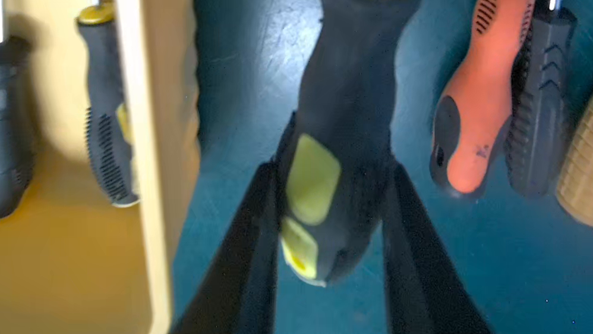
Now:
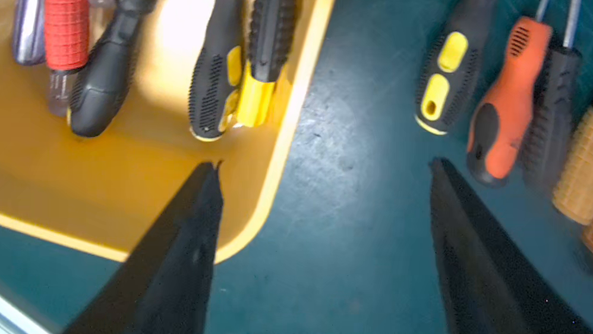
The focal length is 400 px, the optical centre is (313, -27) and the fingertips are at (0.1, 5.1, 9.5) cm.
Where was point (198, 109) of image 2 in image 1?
[101, 178]
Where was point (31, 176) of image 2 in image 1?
out of view
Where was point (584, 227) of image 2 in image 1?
out of view
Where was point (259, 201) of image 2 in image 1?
[154, 304]
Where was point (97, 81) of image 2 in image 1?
out of view
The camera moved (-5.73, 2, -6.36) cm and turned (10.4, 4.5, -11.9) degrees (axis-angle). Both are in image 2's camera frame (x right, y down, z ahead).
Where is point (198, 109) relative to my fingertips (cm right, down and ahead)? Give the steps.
Same point in image 1: (101, 178)
Lens distortion: small
With the camera's turn undone = (101, 178) rotated by (-10.4, -4.5, 11.9) degrees = (-22, 232)
Disparity in x = -22 − 198 = -220 px
Pixels from centre = -22 − 313 = -335 px
Depth = (focal length × move right − pixels from centre × move ahead) ÷ disparity = (400 × (-5.73) − (-335) × (-6.36)) ÷ (-220) = (-2292 − 2130.6) ÷ (-220) = -4422.6 ÷ (-220) = 20.1 cm
Right of the camera ≈ -5.8 cm
Down from the camera ≈ 6.4 cm
From the fingertips = (right, down, depth) − fingertips = (-5.8, 6.4, 20.1) − (0.1, 5.1, 9.5) = (-5.9, 1.3, 10.6) cm
Between the fingers? no
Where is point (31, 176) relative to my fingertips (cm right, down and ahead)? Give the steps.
Same point in image 1: out of view, so can't triangulate
Estimated depth ≈ 19.3 cm
Right of the camera ≈ -13.7 cm
Down from the camera ≈ 9.1 cm
From the fingertips = (right, down, depth) − fingertips = (-13.7, 9.1, 19.3) − (0.1, 5.1, 9.5) = (-13.8, 4.0, 9.8) cm
Between the fingers? no
